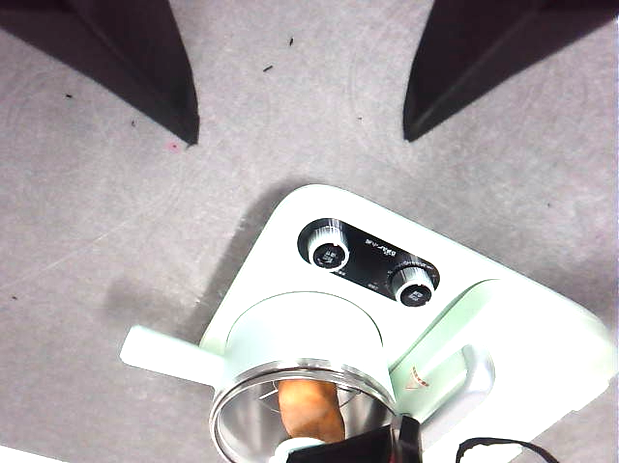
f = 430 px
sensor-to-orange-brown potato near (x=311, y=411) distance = 14 inches
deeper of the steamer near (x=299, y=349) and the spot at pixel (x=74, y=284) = the spot at pixel (x=74, y=284)
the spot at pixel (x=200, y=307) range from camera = 19 inches
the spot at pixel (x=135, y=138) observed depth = 15 inches
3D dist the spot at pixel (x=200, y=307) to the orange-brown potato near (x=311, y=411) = 7 inches
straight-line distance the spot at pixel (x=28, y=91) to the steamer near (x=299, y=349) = 12 inches
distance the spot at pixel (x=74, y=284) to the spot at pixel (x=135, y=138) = 7 inches
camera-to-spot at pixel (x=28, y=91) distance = 14 inches
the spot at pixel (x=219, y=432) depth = 14 inches
